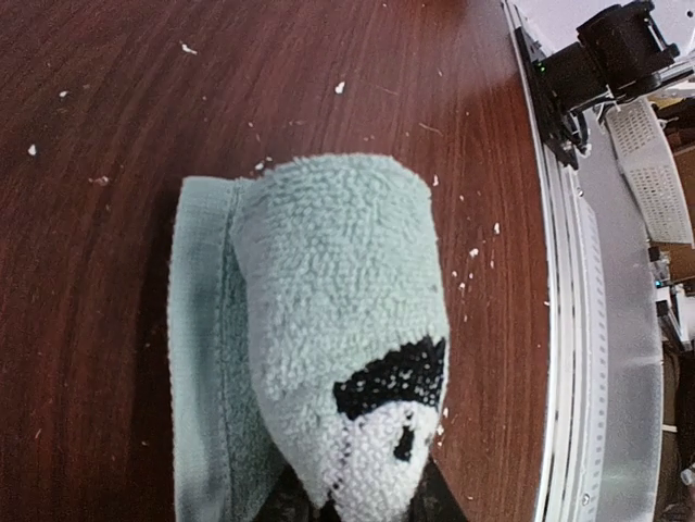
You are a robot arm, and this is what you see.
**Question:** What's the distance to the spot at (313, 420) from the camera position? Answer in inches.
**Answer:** About 2.5 inches from the camera.

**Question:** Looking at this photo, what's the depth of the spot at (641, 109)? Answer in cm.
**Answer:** It's roughly 48.6 centimetres from the lens.

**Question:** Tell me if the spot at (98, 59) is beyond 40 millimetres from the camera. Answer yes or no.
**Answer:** yes

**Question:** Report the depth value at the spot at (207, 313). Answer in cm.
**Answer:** The spot at (207, 313) sits about 8.7 centimetres away.

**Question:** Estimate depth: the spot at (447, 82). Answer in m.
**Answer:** About 0.209 metres.

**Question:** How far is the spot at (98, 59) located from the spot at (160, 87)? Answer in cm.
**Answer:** About 2.6 centimetres apart.

